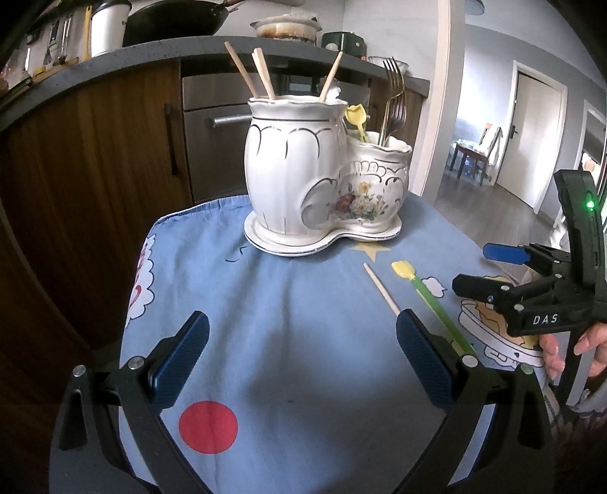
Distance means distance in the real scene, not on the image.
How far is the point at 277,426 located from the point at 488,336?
8.15 inches

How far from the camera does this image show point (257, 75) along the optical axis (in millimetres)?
408

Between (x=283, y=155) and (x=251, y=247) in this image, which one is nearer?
(x=283, y=155)

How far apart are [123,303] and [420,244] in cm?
66.9

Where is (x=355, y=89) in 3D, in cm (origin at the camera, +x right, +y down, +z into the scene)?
(17.1, -49.9, 58.9)

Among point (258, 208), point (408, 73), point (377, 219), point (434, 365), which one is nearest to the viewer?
point (434, 365)

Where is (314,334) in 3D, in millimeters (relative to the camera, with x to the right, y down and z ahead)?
(11, 65, 171)

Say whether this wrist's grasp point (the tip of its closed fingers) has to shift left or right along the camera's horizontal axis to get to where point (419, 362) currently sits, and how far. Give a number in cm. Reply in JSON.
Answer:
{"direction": "right", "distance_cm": 5.0}

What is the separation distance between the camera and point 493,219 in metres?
1.578

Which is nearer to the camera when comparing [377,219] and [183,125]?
[377,219]

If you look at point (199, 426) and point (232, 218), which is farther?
point (232, 218)

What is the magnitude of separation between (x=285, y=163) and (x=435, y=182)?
4.116 ft

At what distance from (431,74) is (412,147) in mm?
400

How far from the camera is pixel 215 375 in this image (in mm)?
134

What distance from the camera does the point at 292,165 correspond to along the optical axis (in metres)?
0.167

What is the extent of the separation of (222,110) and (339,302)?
1.486 ft

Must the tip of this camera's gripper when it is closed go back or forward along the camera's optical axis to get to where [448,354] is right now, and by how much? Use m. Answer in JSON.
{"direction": "back", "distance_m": 0.063}

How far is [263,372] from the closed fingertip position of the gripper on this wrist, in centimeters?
5.5

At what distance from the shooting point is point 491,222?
1.517 meters

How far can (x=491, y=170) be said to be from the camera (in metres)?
2.141

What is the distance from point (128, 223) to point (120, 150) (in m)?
0.160

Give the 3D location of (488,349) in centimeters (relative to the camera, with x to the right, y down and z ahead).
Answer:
(17.7, 9.3, 15.2)

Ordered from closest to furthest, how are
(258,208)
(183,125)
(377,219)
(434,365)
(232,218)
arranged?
(434,365), (258,208), (377,219), (232,218), (183,125)

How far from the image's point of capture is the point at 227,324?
16.8cm

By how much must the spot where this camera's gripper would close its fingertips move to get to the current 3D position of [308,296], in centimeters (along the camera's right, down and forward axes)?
(0.7, 0.5, 7.0)

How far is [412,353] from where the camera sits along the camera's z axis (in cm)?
8.9

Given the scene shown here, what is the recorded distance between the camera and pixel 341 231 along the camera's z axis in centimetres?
24.5
